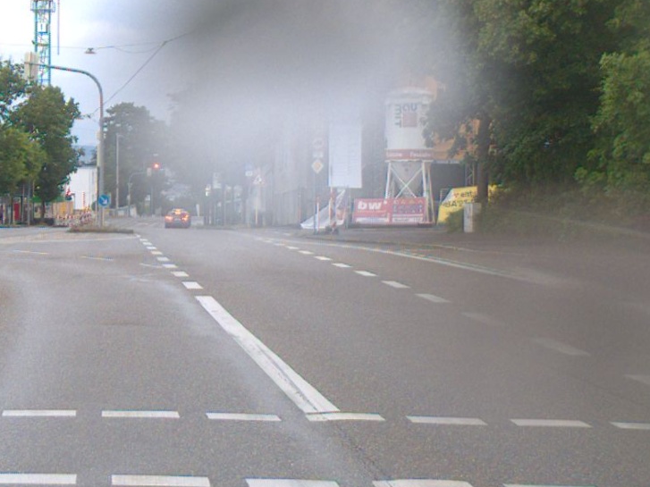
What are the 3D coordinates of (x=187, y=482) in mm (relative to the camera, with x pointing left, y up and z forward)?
(714, -1185, 7515)

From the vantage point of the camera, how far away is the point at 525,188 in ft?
174

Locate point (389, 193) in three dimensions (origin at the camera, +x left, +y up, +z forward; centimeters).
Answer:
(-315, 239, 7271)

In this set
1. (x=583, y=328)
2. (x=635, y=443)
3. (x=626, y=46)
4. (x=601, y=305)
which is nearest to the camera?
(x=635, y=443)

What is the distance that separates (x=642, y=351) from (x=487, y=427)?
5.78m

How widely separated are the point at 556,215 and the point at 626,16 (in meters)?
6.97

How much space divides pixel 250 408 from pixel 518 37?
3010 cm

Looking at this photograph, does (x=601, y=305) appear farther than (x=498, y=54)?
No

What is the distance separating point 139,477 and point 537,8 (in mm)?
32559

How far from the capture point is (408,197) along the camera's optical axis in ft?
236

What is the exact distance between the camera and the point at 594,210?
40.8m

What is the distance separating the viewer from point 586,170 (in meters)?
39.7

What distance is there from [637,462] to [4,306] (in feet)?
35.7

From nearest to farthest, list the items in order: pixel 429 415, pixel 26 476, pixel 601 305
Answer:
pixel 26 476
pixel 429 415
pixel 601 305

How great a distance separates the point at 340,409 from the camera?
33.2ft

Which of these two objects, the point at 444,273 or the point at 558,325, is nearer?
the point at 558,325

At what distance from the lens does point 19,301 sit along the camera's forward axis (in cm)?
1880

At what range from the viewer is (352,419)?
9.81 meters

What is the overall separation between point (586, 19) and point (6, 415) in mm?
39820

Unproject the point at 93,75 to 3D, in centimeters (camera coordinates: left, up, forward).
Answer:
(864, 599, 5326)

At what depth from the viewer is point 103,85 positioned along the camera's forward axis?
5366 cm

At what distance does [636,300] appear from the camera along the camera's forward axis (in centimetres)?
2165

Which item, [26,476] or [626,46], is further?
[626,46]
